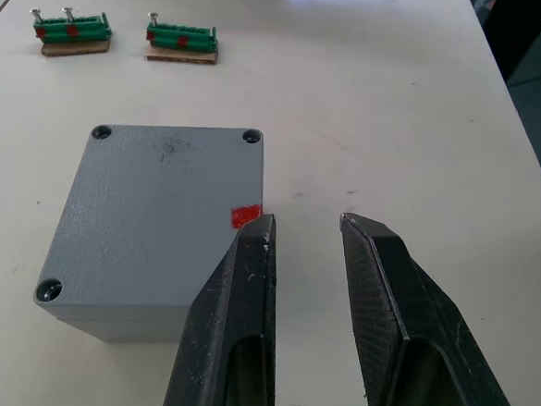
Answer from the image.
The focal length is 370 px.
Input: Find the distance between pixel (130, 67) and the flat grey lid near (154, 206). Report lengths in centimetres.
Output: 15.9
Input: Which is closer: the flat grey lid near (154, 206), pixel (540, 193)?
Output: flat grey lid near (154, 206)
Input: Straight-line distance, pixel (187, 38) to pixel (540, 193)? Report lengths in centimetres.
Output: 24.6
